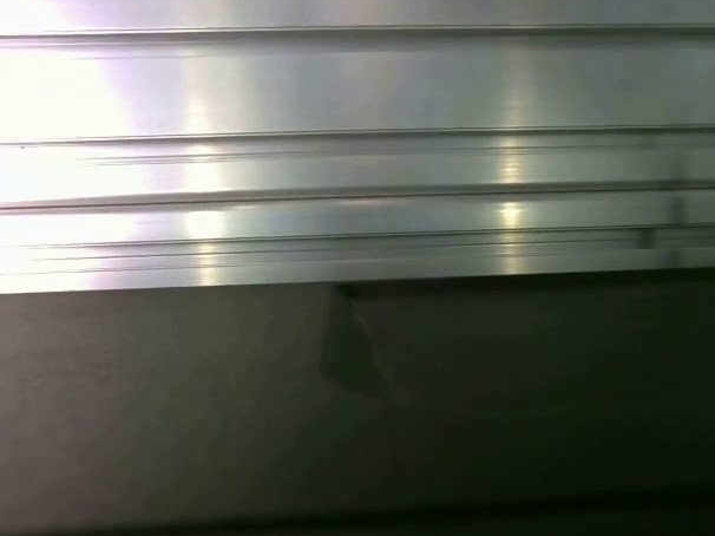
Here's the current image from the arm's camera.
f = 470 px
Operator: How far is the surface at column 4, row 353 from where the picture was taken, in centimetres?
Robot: Maybe 18.3 cm.
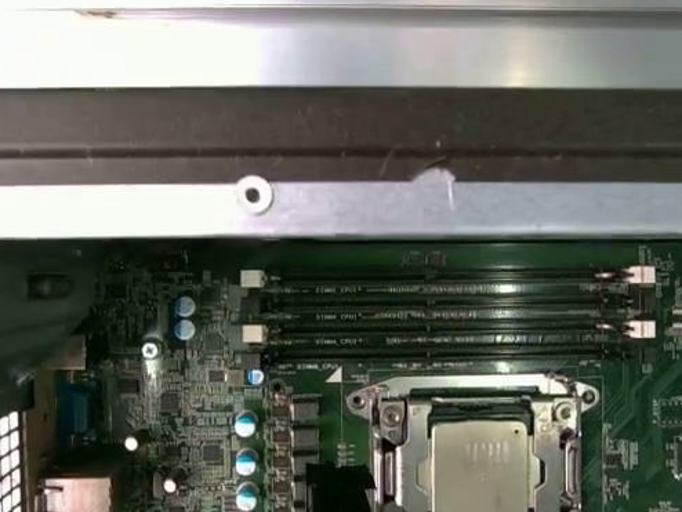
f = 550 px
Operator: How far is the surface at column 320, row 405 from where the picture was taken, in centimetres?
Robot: Maybe 21.5 cm.
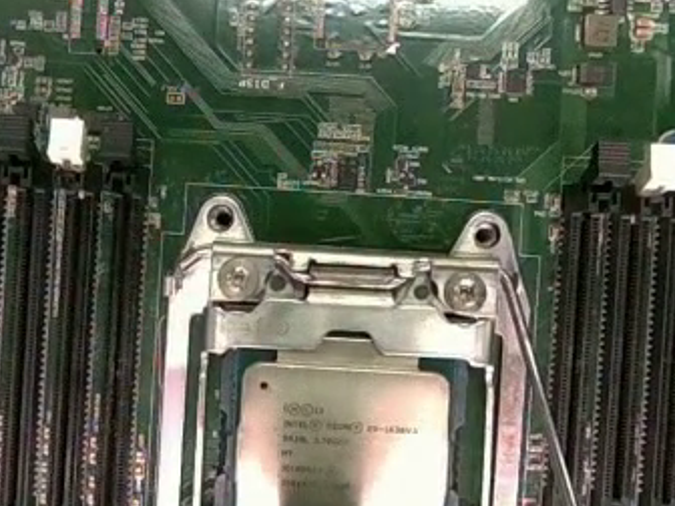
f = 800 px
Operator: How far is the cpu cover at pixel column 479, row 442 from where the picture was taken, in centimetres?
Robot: Maybe 16.7 cm.
